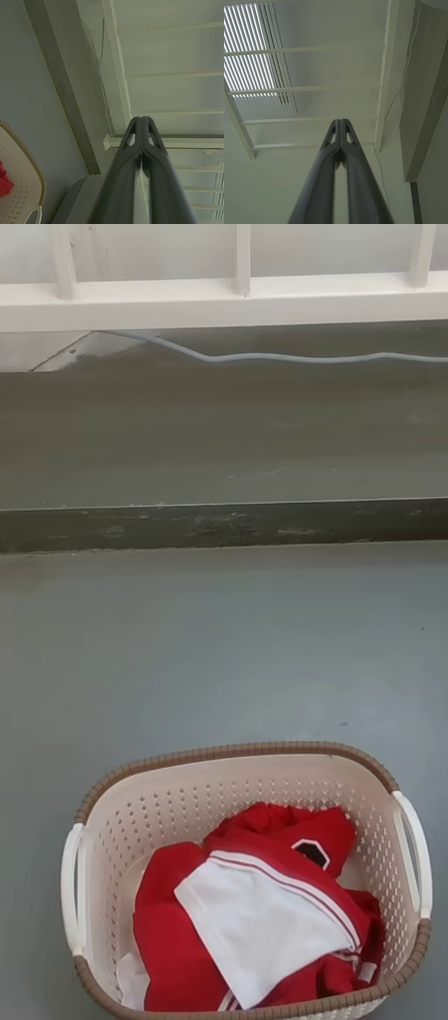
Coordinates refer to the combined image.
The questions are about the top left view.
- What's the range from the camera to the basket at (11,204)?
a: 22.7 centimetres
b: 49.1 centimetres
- b
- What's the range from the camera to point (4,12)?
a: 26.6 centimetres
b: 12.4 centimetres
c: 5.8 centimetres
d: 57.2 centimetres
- d
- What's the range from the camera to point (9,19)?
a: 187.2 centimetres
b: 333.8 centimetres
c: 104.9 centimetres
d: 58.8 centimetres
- d
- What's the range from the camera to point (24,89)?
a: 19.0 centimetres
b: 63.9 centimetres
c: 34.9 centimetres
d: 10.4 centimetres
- b
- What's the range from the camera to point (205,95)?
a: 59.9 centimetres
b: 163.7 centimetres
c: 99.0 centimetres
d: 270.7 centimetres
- c
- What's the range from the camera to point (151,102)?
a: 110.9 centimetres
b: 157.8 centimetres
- a
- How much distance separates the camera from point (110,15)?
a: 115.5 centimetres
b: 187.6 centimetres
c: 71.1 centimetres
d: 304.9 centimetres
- c
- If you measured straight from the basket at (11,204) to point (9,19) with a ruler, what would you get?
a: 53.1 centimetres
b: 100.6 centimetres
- a
